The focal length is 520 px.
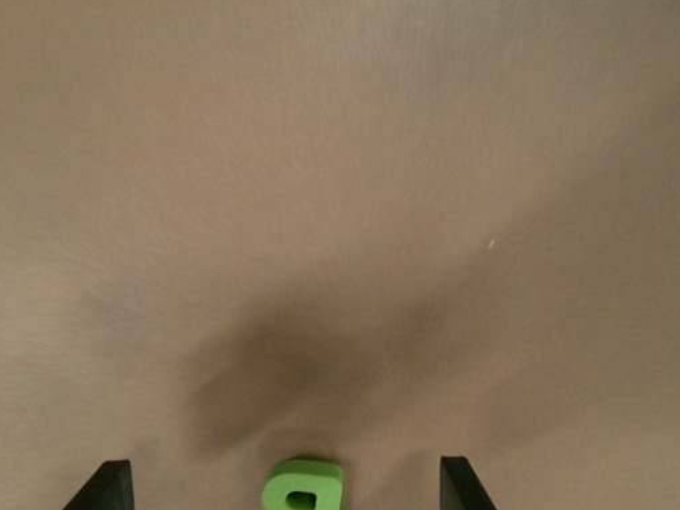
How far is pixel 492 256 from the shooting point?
0.157 meters

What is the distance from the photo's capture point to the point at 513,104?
15.1cm

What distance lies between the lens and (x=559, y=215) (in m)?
0.155

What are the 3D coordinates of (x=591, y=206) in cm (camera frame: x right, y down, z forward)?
(7.3, -1.4, 15.5)

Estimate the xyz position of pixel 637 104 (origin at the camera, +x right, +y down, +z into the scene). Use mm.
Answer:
(84, -42, 151)

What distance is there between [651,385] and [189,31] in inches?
6.88

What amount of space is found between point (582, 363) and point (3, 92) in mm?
193

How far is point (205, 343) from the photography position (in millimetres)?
162

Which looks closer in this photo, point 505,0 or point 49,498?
point 505,0

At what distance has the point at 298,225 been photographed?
0.156 meters

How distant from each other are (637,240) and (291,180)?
0.340 feet

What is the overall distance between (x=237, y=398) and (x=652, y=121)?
0.148 m

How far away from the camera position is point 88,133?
15.2 cm

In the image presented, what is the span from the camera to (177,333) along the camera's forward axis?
0.161m

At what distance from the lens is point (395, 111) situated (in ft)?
0.496

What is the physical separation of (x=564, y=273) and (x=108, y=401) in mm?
149

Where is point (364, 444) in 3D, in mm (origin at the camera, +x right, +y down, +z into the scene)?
(8, 62, 166)

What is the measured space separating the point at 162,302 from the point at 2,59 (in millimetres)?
84

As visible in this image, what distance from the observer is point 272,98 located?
0.495 feet
